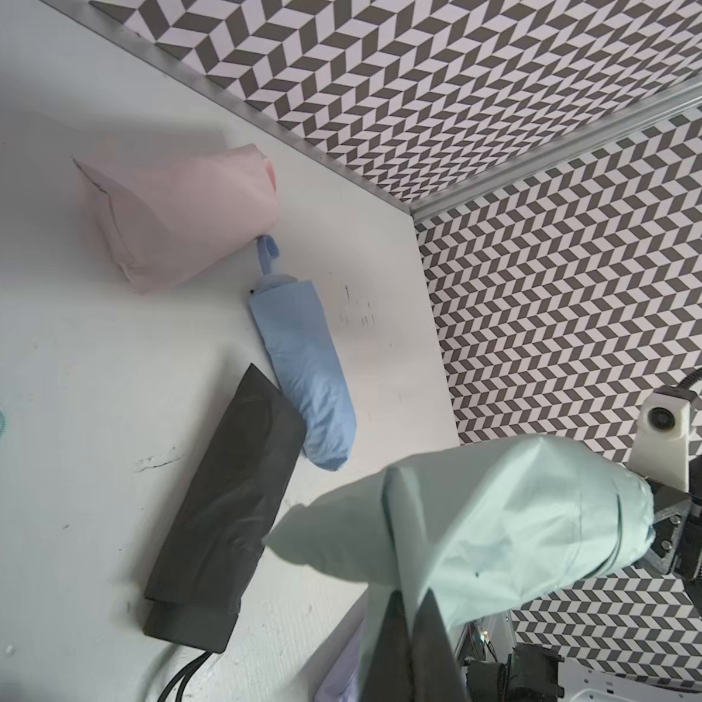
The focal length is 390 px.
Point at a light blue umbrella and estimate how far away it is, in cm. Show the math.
Position in the image: (306, 364)
Opposite edges: (270, 363), (332, 340)
Size in pixels = √((332 - 270)² + (363 - 340)²) = 66 px
Physical size ≈ 6.2 cm
Depth = focal length · physical size / size in pixels = 390 · 6.2 / 66 = 36.6 cm
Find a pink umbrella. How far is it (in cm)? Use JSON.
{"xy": [181, 212], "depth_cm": 28.2}
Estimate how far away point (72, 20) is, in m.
0.28
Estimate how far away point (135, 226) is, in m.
0.27
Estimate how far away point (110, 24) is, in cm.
29.4
